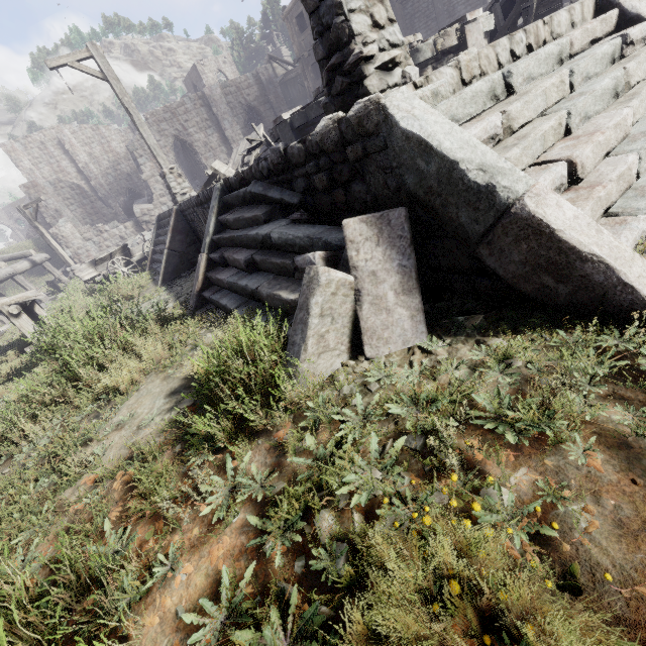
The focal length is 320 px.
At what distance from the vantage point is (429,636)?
1098 mm

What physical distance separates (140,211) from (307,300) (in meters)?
25.9

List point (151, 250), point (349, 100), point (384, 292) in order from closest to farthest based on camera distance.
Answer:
point (384, 292) < point (349, 100) < point (151, 250)

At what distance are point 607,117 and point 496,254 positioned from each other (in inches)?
71.1

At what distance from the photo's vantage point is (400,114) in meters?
2.25

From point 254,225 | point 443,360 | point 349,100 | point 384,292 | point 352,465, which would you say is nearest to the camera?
point 352,465

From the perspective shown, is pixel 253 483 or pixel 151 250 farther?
pixel 151 250

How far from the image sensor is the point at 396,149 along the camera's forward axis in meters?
2.42

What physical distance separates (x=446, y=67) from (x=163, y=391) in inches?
162

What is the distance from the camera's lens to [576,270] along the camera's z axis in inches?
76.9

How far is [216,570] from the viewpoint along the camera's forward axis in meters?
1.68

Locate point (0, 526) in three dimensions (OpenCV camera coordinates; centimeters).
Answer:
(-264, 166, 264)

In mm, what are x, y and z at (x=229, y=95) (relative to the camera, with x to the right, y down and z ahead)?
(-7367, -17959, 25484)

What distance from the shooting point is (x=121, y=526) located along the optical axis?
2.07 metres

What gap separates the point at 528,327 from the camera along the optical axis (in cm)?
215

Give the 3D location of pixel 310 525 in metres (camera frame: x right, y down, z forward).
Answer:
(-0.07, 1.05, 1.67)

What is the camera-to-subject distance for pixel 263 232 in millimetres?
3670

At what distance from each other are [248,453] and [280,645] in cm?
101

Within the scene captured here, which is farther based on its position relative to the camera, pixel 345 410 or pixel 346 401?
pixel 346 401

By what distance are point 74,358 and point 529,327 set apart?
5.45 m

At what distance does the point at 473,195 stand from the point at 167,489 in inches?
113

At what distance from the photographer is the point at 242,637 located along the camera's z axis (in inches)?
51.9

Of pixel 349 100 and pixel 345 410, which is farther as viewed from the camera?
pixel 349 100
